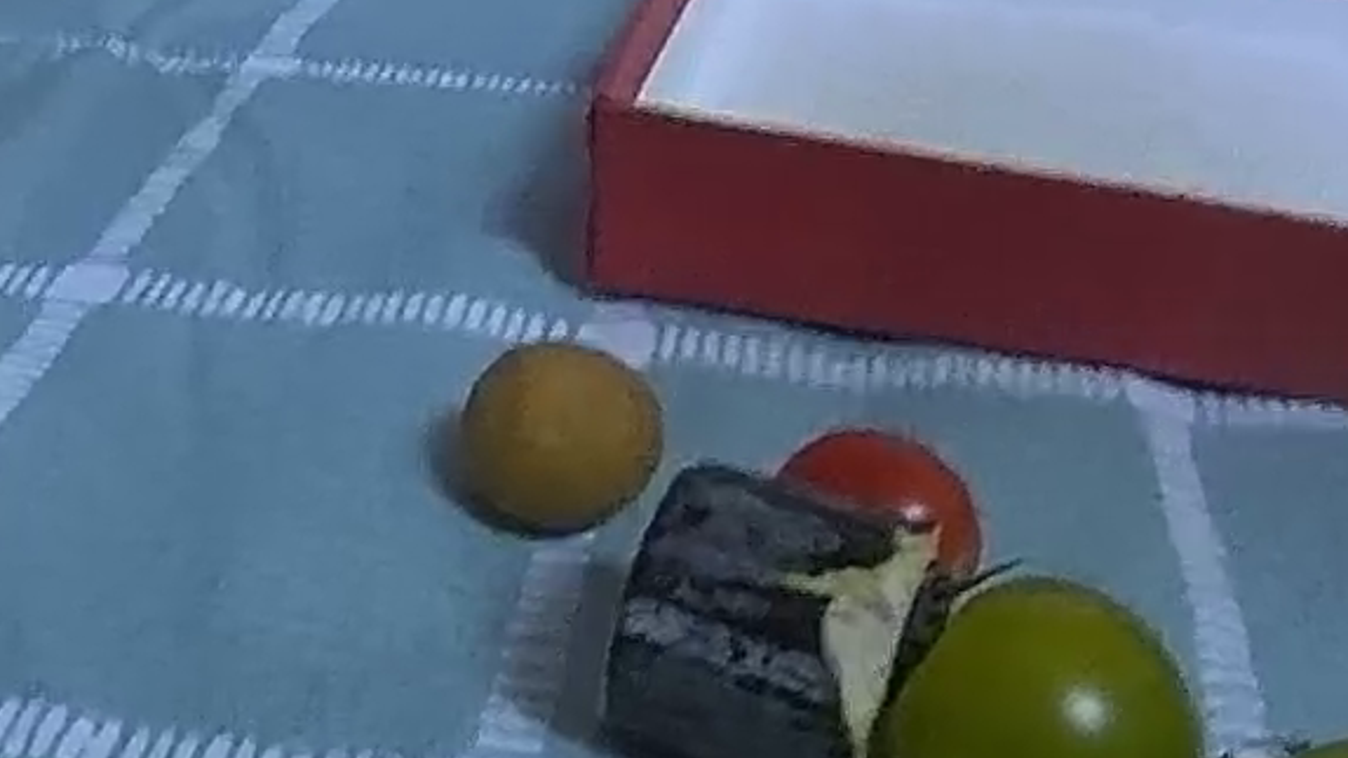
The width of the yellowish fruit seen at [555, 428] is 3 cm.
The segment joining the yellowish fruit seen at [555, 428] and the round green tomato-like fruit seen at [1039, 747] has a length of 8 cm.
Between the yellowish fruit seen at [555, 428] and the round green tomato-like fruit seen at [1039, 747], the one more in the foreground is the round green tomato-like fruit.
